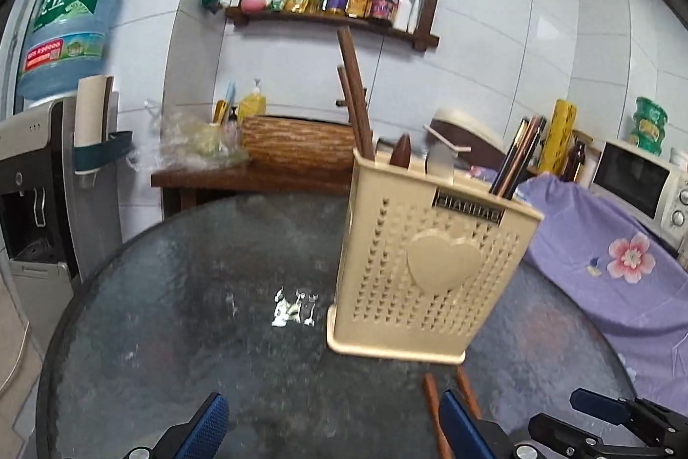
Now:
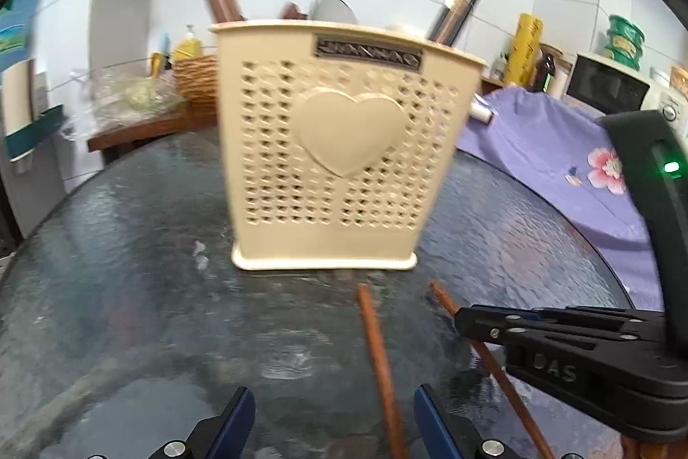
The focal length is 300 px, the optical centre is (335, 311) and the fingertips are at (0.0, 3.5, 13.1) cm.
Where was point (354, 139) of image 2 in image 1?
[445, 271]
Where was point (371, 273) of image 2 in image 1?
[429, 364]
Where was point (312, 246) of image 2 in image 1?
[393, 341]
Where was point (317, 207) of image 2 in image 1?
[405, 314]
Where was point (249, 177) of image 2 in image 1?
[363, 285]
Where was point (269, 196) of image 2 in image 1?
[373, 301]
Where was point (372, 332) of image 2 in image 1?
[431, 411]
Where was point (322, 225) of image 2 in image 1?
[405, 327]
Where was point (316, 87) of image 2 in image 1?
[428, 228]
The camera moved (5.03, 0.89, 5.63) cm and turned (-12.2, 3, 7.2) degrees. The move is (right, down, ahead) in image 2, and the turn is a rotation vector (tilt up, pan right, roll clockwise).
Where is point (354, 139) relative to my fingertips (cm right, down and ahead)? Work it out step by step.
Same point in image 1: (445, 271)
Lens distortion: too large to triangulate
Estimated depth: about 13.7 cm
Right of the camera: about 1.0 cm
Down from the camera: about -8.9 cm
From the fingertips = (right, down, depth) - fingertips = (1.0, -8.9, 13.7) - (0.0, 3.5, 13.1) = (1.0, -12.4, 0.6) cm
Between the fingers? no
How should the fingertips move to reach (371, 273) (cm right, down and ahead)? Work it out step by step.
Same point in image 1: (429, 364)
Lens distortion: too large to triangulate
Estimated depth: about 21.2 cm
Right of the camera = (x - centre x) * depth / focal length = (371 - 335) * 21.2 / 300 = 2.5 cm
Down from the camera = (y - centre y) * depth / focal length = (273 - 311) * 21.2 / 300 = -2.7 cm
From the fingertips = (right, down, depth) - fingertips = (2.5, -2.7, 21.2) - (0.0, 3.5, 13.1) = (2.5, -6.2, 8.1) cm
Between the fingers? no
